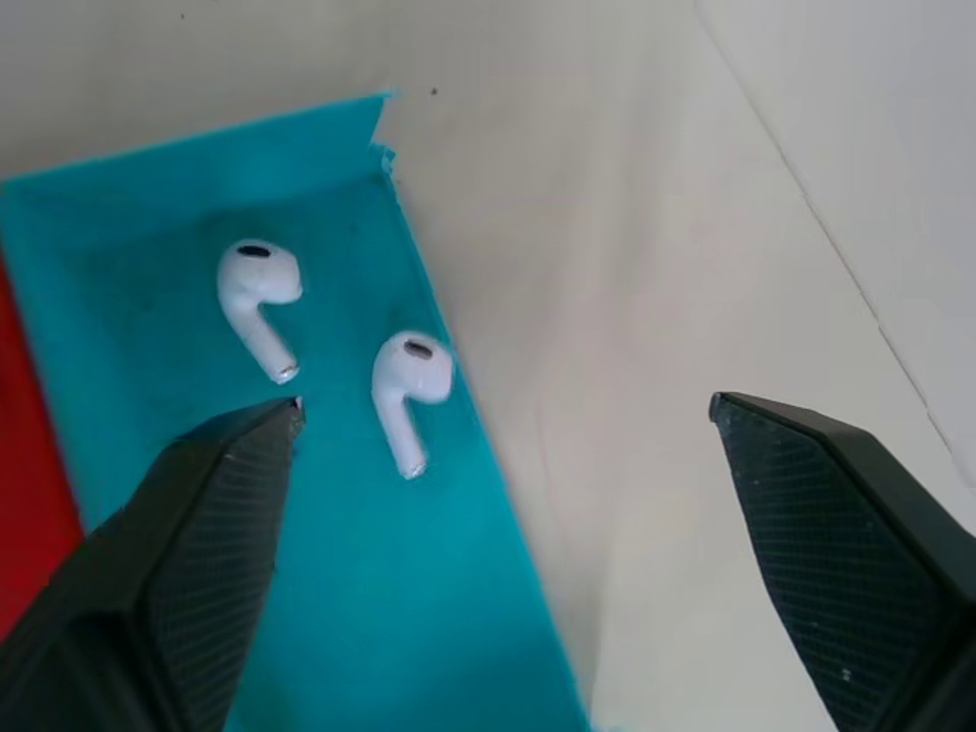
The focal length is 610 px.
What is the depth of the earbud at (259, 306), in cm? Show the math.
True size ≈ 3.8 cm
Edge pixels: (259, 241), (259, 363)
Apparent size = 363 − 241 = 122 px
Depth = focal length × true size ÷ apparent size = 610 × 3.8 ÷ 122 = 19.0 cm
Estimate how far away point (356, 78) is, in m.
0.219
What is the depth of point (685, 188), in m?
0.235
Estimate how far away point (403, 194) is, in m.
0.215
